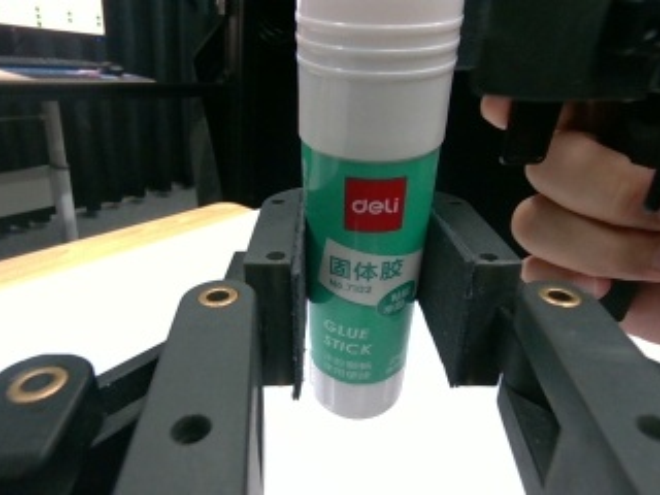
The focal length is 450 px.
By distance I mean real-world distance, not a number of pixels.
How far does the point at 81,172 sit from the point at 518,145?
2316mm

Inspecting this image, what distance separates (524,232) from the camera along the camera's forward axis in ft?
0.549

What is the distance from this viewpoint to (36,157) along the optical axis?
1.872 meters

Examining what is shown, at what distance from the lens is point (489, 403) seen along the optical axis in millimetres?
286

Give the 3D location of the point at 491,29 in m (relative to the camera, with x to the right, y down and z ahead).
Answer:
(0.024, -0.033, 0.067)

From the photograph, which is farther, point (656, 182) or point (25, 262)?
point (25, 262)

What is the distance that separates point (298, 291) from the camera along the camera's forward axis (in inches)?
3.24

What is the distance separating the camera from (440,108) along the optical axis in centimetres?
8.2

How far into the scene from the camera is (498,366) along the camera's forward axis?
85 mm

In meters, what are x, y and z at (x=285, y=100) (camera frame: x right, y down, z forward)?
(-0.138, -0.459, 1.394)

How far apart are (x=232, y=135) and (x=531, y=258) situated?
4.432 feet

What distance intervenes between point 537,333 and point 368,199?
39 millimetres

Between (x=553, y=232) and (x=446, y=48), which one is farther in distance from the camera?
(x=553, y=232)

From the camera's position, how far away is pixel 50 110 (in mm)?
1489

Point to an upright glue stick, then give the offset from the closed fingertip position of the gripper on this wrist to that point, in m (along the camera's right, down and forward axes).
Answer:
[368,196], offset (-0.002, -0.012, -0.024)

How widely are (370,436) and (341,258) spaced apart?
19.1cm

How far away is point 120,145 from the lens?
2.218 m

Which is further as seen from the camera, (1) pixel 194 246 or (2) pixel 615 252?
(1) pixel 194 246
